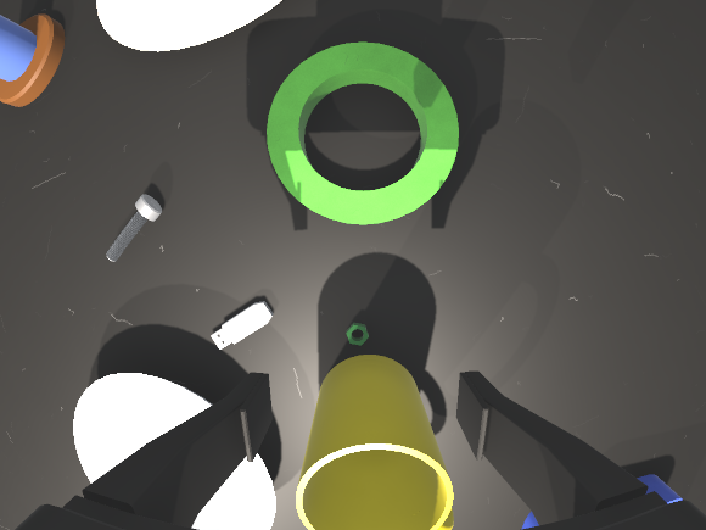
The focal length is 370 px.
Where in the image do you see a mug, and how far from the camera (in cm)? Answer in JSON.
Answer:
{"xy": [373, 479], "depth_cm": 20.4}

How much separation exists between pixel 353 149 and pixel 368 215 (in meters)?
0.051

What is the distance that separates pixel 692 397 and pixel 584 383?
0.527 ft

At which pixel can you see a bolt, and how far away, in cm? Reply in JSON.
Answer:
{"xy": [135, 226], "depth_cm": 22.7}

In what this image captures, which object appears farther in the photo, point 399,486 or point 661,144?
point 661,144

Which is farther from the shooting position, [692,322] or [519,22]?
[692,322]

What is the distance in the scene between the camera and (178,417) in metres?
0.250

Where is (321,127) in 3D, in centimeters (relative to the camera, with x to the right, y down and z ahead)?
(-2.1, -8.9, 23.2)

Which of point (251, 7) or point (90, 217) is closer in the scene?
point (251, 7)

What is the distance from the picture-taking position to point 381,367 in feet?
0.736

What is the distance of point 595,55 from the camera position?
22.1 centimetres

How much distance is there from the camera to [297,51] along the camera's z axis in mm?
227

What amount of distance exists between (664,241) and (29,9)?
2.122ft

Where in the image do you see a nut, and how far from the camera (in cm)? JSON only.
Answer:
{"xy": [360, 339], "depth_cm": 24.1}

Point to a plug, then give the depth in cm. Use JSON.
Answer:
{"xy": [242, 324], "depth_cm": 23.8}

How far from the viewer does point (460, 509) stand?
260mm

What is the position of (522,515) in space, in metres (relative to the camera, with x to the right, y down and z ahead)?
(0.152, 0.227, 0.261)

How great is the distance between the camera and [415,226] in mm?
238

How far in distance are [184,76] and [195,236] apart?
0.119 m

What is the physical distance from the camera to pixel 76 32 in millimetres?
224

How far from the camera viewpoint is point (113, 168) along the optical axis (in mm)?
236

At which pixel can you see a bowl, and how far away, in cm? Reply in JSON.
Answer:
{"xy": [150, 413], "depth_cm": 25.1}
